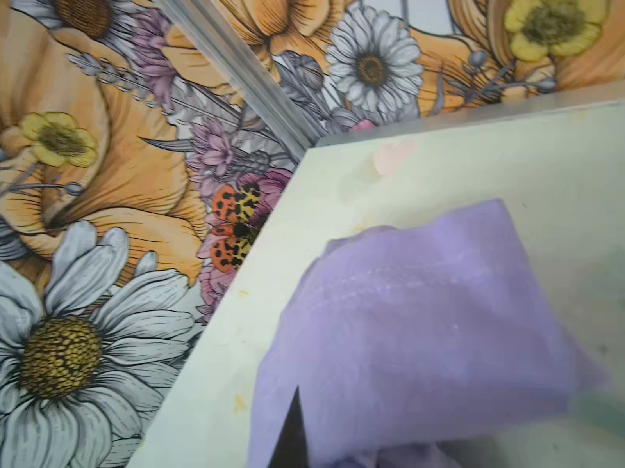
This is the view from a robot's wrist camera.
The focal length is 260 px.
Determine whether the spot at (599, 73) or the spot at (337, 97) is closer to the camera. The spot at (599, 73).
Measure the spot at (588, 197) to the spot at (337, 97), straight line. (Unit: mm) 315 millimeters.
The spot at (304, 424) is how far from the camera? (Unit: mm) 68 millimeters.
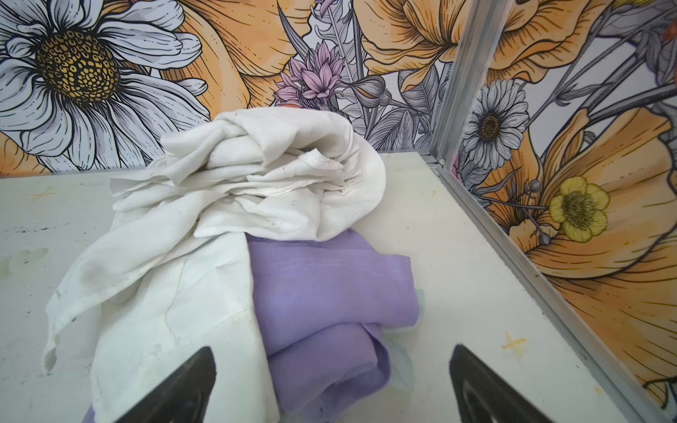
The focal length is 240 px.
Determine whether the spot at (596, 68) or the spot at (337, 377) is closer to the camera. The spot at (337, 377).
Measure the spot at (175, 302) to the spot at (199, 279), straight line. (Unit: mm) 21 millimeters.
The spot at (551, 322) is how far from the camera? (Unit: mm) 208 millimeters.
